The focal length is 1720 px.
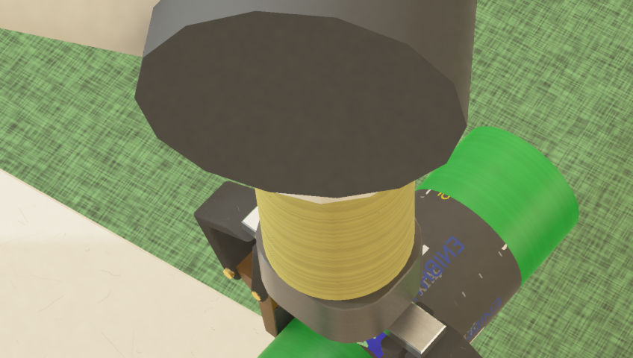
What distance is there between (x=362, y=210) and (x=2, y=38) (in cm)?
149.2

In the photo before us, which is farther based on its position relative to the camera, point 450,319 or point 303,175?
point 450,319

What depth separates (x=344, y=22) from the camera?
0.415 metres

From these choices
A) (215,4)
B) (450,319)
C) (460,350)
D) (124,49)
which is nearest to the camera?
(215,4)

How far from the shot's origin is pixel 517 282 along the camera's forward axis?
0.707 metres

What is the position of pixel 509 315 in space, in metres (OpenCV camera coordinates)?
(0.200, 0.141, 1.787)

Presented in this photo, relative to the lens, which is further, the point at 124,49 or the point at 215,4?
the point at 124,49

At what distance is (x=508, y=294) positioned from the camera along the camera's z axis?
0.706m

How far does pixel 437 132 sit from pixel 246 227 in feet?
0.649

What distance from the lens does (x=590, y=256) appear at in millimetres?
1822

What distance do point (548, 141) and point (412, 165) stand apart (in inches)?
57.05

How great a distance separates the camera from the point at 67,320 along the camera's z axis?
2.813ft

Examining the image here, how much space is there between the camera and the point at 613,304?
1.793m

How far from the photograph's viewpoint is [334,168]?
0.473 m

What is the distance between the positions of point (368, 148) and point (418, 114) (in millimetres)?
22

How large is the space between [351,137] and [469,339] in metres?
0.256

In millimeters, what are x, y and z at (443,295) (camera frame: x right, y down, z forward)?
(50, 46, 681)

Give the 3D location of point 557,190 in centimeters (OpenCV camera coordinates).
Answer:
(10.0, 0.5, 70.9)

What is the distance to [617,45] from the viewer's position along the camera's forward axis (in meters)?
1.963

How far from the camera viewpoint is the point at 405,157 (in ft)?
1.523

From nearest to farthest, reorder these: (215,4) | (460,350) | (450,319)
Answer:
(215,4) → (460,350) → (450,319)

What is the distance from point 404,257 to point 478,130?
15.3cm

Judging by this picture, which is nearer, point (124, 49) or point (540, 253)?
point (124, 49)
